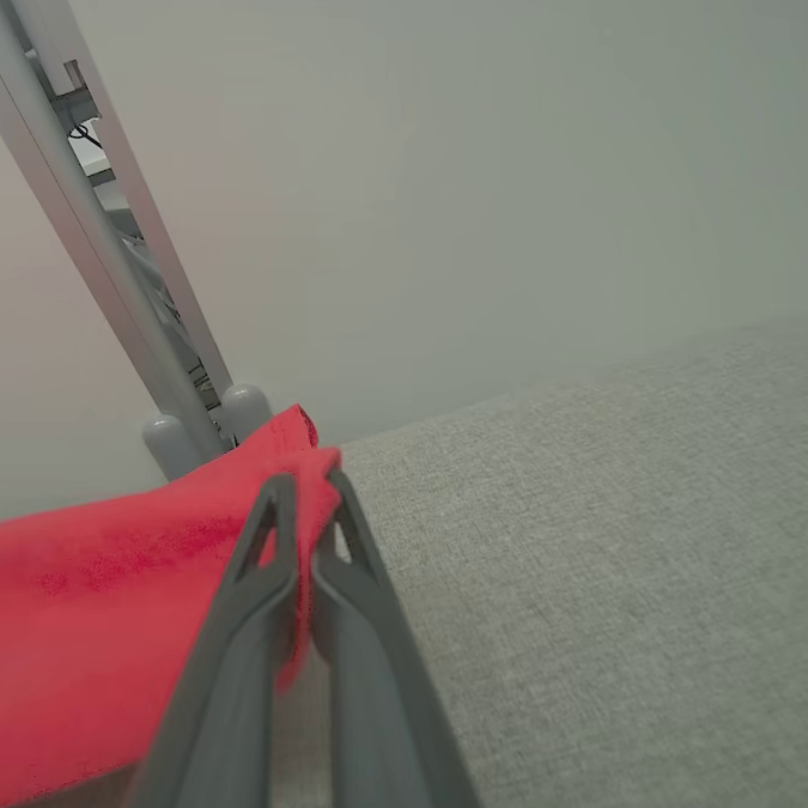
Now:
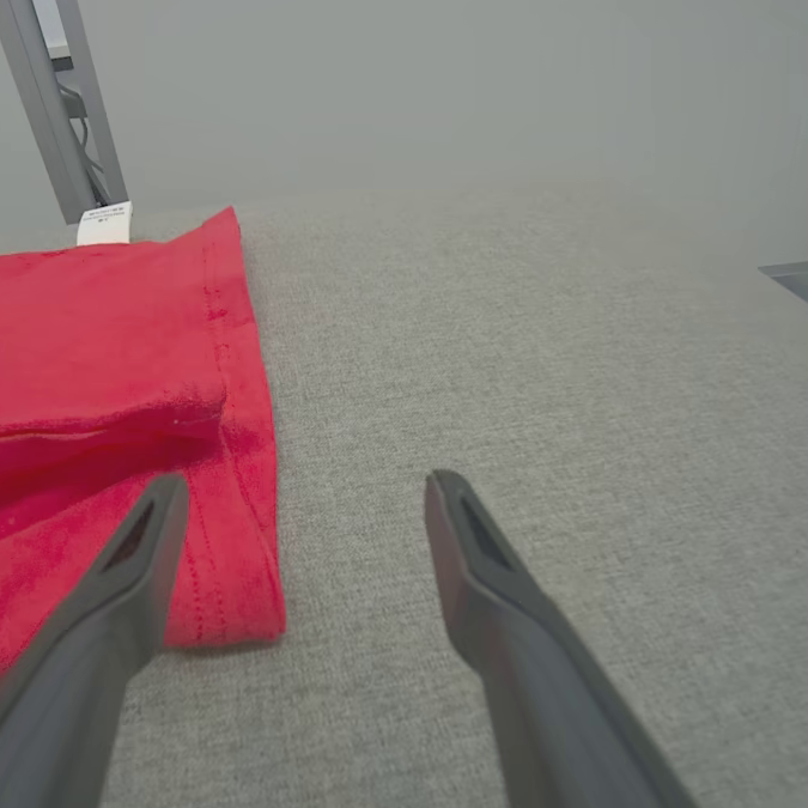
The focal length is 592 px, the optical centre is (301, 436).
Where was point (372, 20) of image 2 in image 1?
[560, 57]
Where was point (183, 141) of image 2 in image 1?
[312, 266]
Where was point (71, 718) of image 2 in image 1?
on the gripper
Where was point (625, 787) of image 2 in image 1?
on the gripper
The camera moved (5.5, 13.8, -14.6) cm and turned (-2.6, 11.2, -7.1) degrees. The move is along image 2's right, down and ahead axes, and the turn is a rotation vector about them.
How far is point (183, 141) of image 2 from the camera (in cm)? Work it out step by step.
Match in image 1: (312, 266)
Lens distortion: small
Corrected for the turn = (312, 266) rotated by (2.6, -11.2, 7.1) degrees = (218, 230)
Parallax in y = 230 - 141 = 89 px
Pixels from centre = 230 - 436 = -206 px
Depth = (focal length × move down - pixels from centre × move ahead) / parallax = (592 × 13.8 - (-206) × (-14.6)) / 89 = (8169.6 - 3007.6) / 89 = 5162 / 89 = 58.0 cm
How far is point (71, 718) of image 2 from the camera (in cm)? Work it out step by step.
Match in image 1: it moves with the camera, so can't triangulate
Estimated depth ≈ 6.5 cm
